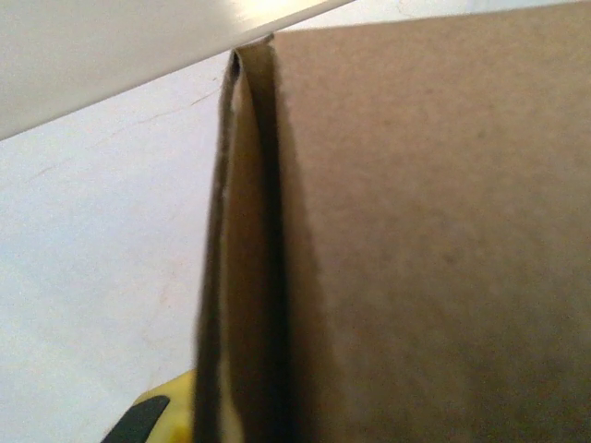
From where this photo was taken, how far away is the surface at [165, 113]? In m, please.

0.323 meters.

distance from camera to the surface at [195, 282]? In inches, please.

Roughly 8.3 inches.

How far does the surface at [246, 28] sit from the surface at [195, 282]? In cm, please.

33.3 centimeters

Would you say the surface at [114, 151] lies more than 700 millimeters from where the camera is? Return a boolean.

False

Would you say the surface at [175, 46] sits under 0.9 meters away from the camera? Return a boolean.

True

